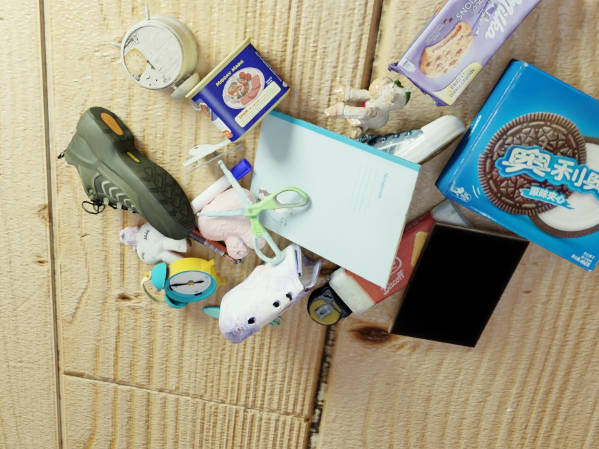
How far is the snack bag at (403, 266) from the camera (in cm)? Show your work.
Endpoints: (339, 297), (464, 218)
Physical size ~ 22.3 cm
Apparent size = sqrt((464 - 339)**2 + (297 - 218)**2) = 148 px
Focal length ~ 630 px
Distance = focal length * physical size / apparent size = 630 * 22.3 / 148 = 94.9 cm
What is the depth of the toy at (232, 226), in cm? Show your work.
Endpoints: (232, 187), (233, 258)
Physical size ~ 10.7 cm
Apparent size = sqrt((233 - 232)**2 + (258 - 187)**2) = 71 px
Distance = focal length * physical size / apparent size = 630 * 10.7 / 71 = 94.9 cm
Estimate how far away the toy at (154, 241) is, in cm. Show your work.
Endpoints: (121, 230), (184, 257)
Physical size ~ 10.9 cm
Apparent size = sqrt((184 - 121)**2 + (257 - 230)**2) = 69 px
Distance = focal length * physical size / apparent size = 630 * 10.9 / 69 = 99.5 cm
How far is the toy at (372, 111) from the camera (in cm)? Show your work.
Endpoints: (350, 137), (403, 86)
Physical size ~ 9.7 cm
Apparent size = sqrt((403 - 350)**2 + (137 - 86)**2) = 74 px
Distance = focal length * physical size / apparent size = 630 * 9.7 / 74 = 82.6 cm
